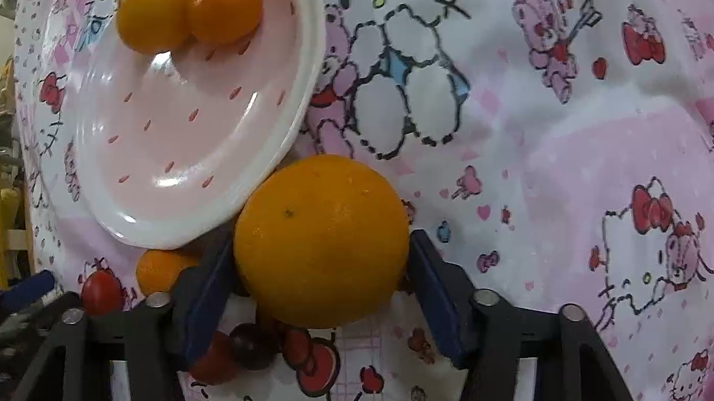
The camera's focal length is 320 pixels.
Which is closer to the camera if you compare the big orange at [322, 235] and the dark fruit at [253, 346]?

big orange

To pick up the big orange at [322, 235], how wide is it across (meters)? Leave out the unit.

0.058

Camera-to-plate range (meters)? Leave out the unit.

0.177

